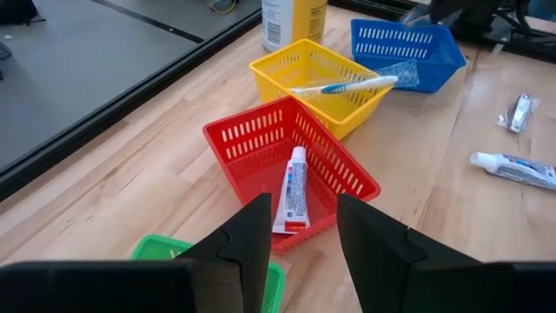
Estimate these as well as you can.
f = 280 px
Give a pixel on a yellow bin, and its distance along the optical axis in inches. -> 295,64, 16.3 in
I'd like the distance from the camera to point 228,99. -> about 15.9 in
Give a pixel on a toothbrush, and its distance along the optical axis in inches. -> 343,86, 13.9 in
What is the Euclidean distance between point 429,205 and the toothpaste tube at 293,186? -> about 5.9 in
